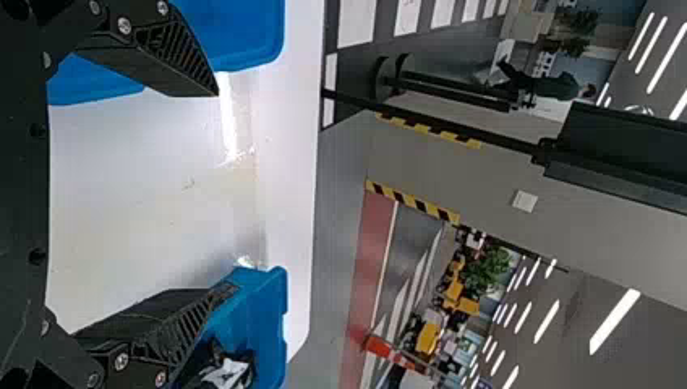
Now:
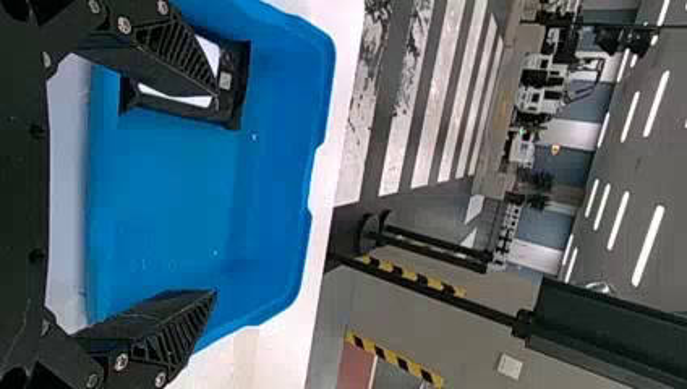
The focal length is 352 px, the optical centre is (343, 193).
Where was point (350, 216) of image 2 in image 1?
[363, 60]
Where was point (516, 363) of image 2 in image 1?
[531, 198]
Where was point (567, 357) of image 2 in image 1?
[585, 181]
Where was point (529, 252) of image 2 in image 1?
[555, 106]
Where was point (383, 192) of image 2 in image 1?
[399, 31]
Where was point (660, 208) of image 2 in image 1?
out of view
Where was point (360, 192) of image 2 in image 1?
[373, 31]
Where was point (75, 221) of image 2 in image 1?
out of view
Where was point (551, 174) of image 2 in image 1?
[597, 11]
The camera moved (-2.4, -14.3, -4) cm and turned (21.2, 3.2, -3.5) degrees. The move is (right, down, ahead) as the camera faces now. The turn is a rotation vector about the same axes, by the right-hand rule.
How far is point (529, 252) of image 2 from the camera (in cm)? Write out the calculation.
In image 1: (555, 106)
Lens distortion: small
With the camera's turn undone = (555, 106) rotated by (-21.2, -3.2, 3.5) degrees = (527, 251)
Shift in x = 527 - 529 = -2 px, too small to triangulate
Depth: about 1191.2 cm
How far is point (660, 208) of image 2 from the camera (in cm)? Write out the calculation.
In image 1: out of view, so can't triangulate
Depth: about 493.8 cm
